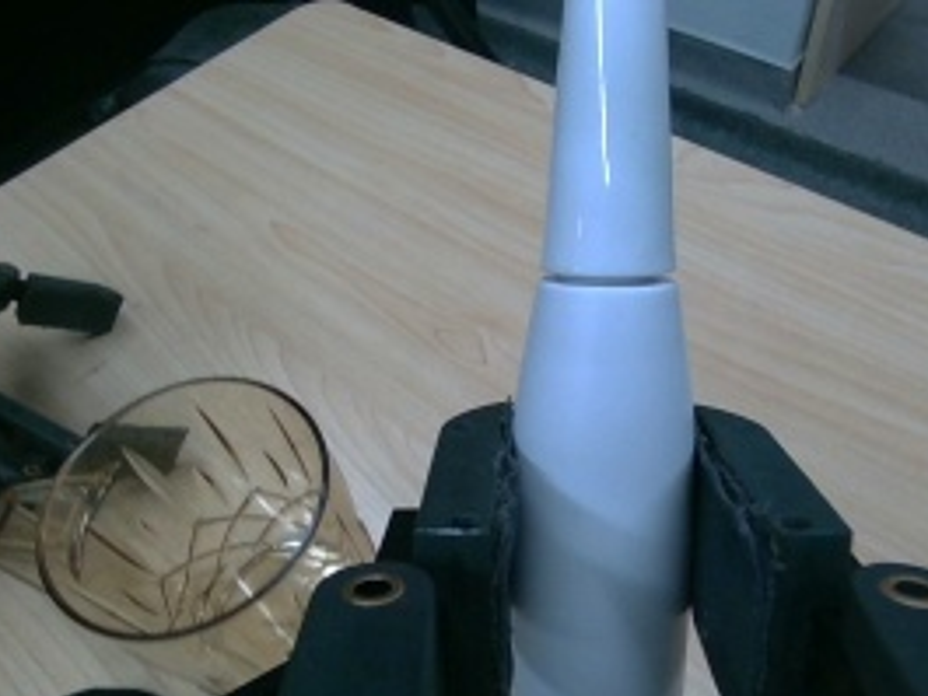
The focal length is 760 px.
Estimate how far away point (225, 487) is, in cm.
24.5
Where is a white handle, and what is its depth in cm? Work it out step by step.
Position in the image: (604, 491)
Opposite edges: (512, 418), (694, 421)
Size in the image = √((694 − 512)² + (421 − 418)²) = 182 px
Physical size ≈ 2.2 cm
Distance from the camera = focal length × physical size / size in the image = 760 × 2.2 / 182 = 9.2 cm
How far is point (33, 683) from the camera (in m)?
0.28
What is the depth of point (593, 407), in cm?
8.6
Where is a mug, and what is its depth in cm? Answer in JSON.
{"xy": [187, 508], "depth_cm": 24.3}
